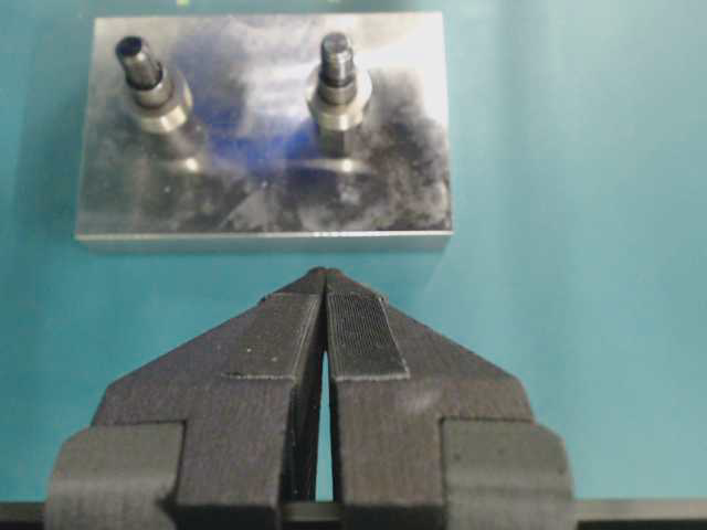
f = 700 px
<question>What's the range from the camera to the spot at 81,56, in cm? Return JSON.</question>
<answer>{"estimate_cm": 32.8}</answer>
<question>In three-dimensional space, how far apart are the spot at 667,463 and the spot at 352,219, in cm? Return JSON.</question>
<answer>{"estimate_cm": 15.6}</answer>
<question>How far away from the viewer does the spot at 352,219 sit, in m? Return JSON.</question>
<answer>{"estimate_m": 0.280}</answer>
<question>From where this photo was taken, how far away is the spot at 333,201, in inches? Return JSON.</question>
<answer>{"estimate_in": 11.1}</answer>
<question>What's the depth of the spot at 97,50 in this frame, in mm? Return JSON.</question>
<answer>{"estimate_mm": 302}</answer>
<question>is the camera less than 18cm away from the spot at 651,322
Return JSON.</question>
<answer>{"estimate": false}</answer>
